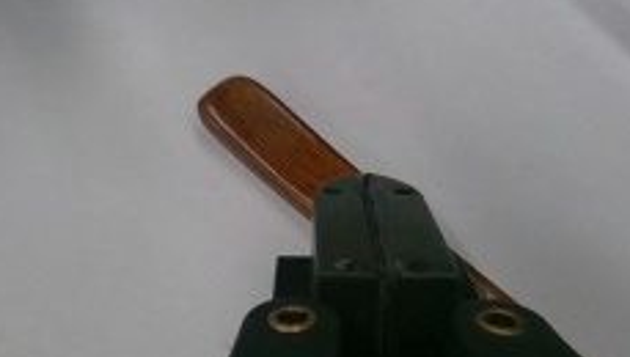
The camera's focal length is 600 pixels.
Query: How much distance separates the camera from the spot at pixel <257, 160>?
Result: 12.5 cm
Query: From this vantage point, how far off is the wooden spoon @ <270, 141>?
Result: 12.4 cm
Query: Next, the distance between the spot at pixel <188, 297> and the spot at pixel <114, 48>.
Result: 7.6 cm
